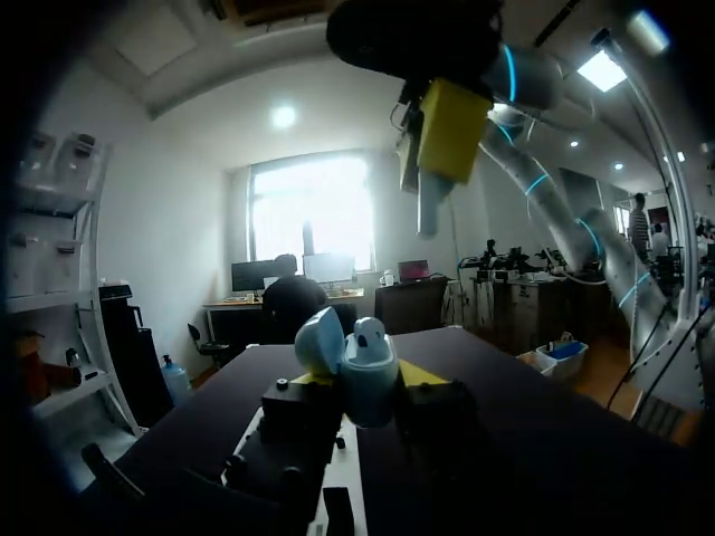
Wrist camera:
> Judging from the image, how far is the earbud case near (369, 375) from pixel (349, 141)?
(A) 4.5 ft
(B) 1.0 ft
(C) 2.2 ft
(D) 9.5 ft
D
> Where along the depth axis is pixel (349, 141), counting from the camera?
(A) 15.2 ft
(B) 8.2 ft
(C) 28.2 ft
B
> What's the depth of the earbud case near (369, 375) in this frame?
0.3 ft
